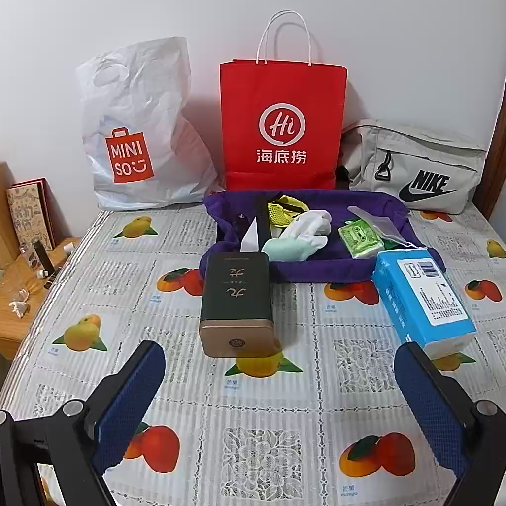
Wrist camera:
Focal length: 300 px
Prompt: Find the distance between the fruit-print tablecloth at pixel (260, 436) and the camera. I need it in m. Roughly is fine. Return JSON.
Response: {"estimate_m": 0.27}

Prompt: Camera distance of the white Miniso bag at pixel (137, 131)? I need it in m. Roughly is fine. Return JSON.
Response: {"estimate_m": 0.43}

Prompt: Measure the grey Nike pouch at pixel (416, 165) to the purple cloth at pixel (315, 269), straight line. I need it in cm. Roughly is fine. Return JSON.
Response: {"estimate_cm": 34}

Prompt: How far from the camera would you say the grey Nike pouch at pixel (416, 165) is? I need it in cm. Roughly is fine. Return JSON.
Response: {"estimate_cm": 55}

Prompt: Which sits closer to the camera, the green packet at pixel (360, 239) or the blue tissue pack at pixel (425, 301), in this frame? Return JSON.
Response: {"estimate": "blue tissue pack"}

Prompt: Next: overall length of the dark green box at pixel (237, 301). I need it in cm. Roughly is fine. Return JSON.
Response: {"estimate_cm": 13}

